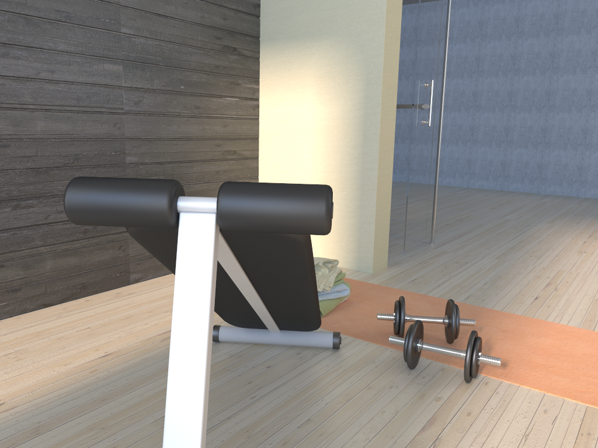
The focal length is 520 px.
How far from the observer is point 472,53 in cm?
761

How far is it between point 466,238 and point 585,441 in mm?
2798

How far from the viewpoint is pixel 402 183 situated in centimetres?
399

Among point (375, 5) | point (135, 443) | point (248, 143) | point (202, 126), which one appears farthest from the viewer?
point (248, 143)

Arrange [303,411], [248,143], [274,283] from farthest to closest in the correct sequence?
1. [248,143]
2. [303,411]
3. [274,283]

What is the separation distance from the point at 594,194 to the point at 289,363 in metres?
6.52

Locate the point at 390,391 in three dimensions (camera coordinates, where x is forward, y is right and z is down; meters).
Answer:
(1.69, 0.30, 0.55)

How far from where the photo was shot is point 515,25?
722cm

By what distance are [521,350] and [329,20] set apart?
2.06m

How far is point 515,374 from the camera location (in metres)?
1.82

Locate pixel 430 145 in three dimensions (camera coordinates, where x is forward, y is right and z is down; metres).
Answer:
(3.60, 0.91, -0.55)

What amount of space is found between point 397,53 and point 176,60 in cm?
124

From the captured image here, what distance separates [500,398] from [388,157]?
1.68 meters

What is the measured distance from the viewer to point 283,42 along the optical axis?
3.20 m

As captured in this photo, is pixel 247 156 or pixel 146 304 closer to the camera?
pixel 146 304

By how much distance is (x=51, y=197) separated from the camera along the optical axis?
2.32 metres

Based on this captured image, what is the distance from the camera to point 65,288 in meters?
2.43

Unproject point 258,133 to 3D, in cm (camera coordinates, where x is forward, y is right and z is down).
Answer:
(341, -26, -60)

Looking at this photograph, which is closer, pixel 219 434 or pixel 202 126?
pixel 219 434

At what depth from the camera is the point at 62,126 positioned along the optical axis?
231 cm

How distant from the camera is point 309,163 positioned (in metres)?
3.21

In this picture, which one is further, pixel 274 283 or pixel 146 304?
pixel 146 304

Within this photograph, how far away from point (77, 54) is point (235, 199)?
1.91 m
